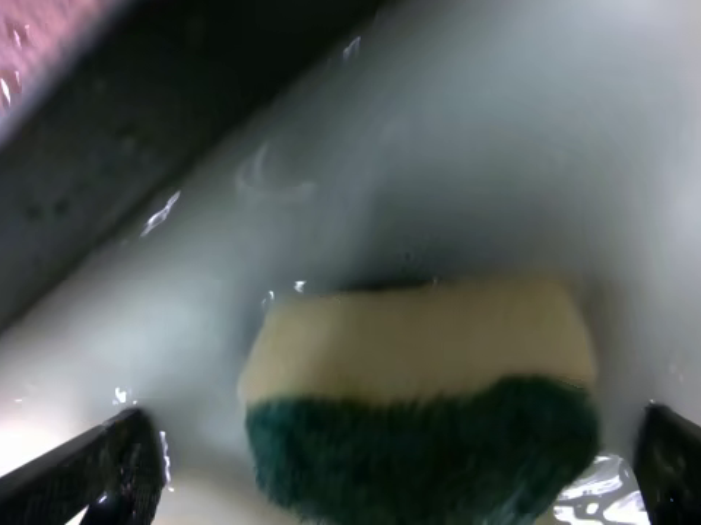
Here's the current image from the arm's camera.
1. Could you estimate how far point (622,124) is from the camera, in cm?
Its depth is about 7.1cm.
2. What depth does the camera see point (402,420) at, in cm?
The depth is 6.4cm.
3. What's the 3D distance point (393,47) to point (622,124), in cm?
The distance is about 3.8cm.
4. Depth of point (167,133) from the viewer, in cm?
That's 7.7cm.
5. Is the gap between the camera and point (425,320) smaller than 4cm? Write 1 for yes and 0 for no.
0
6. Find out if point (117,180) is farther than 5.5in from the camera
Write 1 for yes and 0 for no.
0
